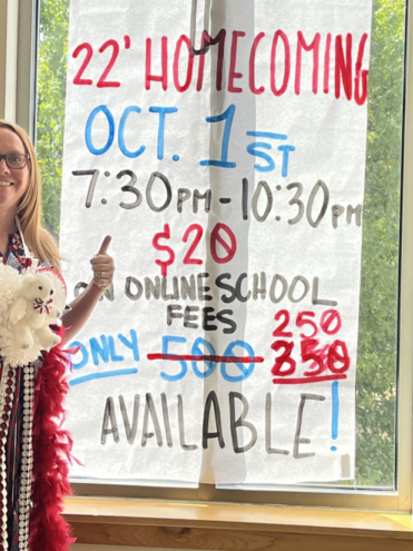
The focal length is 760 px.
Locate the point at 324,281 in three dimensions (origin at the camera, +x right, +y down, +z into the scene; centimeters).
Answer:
(32, 1, 210)

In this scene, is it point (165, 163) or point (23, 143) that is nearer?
point (23, 143)

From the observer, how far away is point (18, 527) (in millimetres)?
1646

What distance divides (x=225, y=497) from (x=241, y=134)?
39.1 inches

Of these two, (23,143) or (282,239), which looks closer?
(23,143)

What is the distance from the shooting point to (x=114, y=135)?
2085mm

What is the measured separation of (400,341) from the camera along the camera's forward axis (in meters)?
2.11

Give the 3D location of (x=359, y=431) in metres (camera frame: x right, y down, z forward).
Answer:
(0.42, 0.42, 2.14)

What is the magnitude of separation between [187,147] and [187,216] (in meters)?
0.19

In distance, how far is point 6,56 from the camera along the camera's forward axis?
1.96 m

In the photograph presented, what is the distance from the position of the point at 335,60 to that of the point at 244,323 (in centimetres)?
76

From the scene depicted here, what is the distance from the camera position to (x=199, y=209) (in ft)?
6.87

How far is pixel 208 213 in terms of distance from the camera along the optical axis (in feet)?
6.87

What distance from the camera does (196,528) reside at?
2.01 meters

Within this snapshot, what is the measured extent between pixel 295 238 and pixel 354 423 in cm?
53

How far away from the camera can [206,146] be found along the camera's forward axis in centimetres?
208

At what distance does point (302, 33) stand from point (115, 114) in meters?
0.56

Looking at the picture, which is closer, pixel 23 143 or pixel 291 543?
pixel 23 143

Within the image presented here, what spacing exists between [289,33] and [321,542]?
4.37 feet

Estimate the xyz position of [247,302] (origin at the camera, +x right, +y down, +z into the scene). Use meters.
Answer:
(0.11, 0.07, 2.11)

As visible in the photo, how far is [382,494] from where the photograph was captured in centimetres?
214
